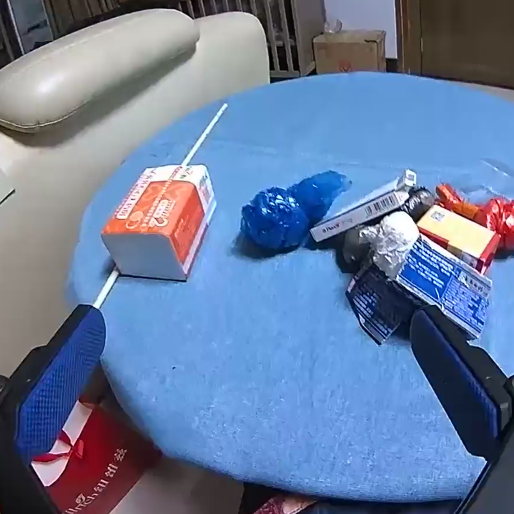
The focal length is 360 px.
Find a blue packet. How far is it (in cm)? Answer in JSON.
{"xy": [443, 281], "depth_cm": 26.5}
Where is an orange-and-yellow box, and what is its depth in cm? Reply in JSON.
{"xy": [460, 236], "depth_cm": 30.8}
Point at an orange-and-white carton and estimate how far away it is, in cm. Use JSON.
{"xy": [162, 222], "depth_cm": 36.1}
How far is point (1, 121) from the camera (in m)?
0.466
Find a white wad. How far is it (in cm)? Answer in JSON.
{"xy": [391, 240], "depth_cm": 28.3}
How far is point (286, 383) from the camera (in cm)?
27.6
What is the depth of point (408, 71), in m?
2.504
